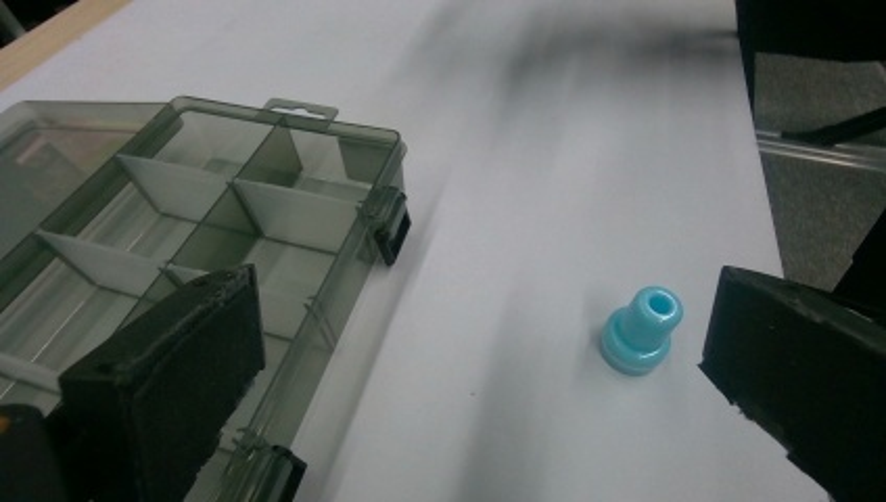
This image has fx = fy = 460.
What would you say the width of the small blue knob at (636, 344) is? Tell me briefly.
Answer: Just about 2.5 centimeters.
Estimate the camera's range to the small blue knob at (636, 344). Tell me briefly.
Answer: Close to 17.6 centimeters.
